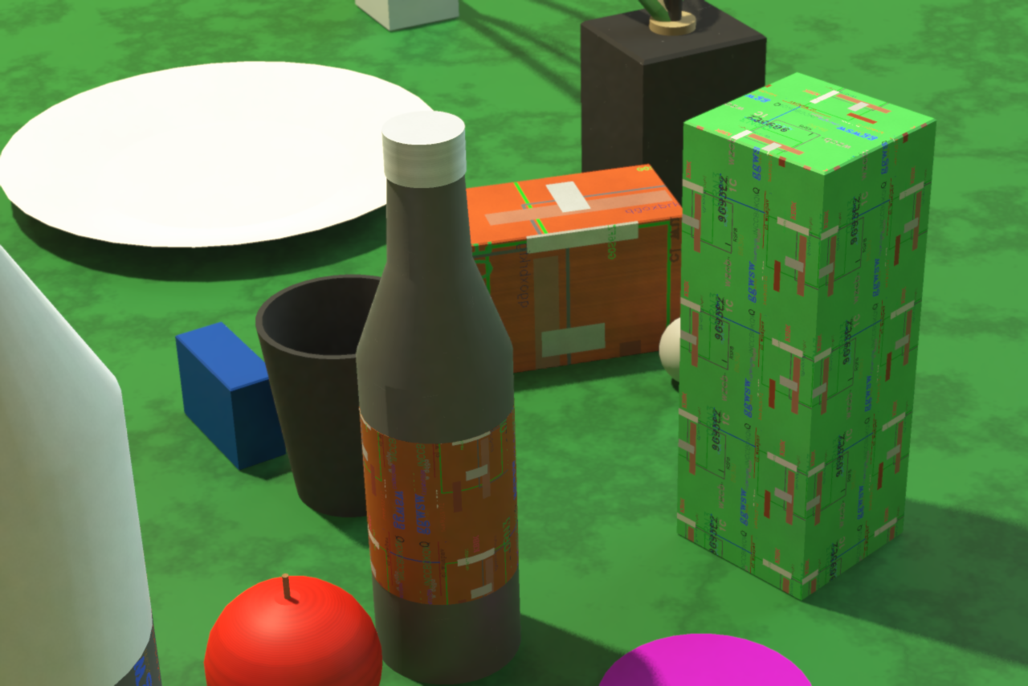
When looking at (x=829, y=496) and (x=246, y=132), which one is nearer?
(x=829, y=496)

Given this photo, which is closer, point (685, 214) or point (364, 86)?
point (685, 214)

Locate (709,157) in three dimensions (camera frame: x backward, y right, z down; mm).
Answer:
(-825, 77, -73)

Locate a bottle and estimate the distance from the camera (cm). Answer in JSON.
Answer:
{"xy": [438, 425], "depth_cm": 77.9}

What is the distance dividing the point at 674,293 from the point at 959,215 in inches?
9.03

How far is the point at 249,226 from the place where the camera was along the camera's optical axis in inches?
46.99

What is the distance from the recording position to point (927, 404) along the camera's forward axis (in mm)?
1017

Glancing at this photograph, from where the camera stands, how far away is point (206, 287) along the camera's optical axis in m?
1.14

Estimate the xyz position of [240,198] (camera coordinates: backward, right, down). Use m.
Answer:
(-1.227, -0.161, -0.085)

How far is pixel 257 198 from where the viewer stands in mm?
1227

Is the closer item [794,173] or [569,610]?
[794,173]

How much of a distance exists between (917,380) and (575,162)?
0.31 metres

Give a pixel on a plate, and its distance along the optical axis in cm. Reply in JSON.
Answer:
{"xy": [208, 154], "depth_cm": 128.3}

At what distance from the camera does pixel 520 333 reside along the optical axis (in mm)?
1041

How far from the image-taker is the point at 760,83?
1154 millimetres

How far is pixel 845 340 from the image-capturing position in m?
0.83

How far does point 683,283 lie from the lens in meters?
0.86

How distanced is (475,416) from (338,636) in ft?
0.32

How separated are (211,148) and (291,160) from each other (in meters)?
0.06
